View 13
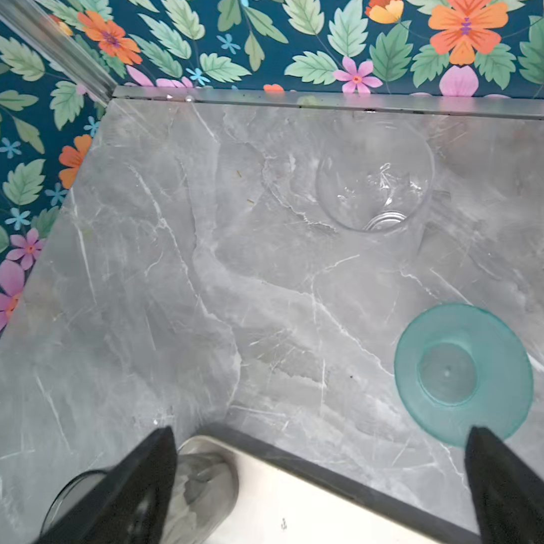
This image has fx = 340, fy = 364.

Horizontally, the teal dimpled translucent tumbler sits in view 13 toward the right.
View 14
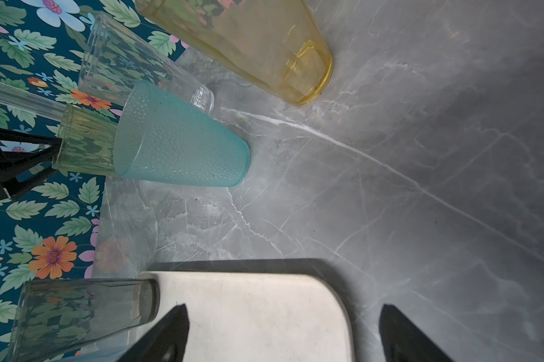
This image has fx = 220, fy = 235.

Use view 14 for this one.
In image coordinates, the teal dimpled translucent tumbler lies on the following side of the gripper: left.
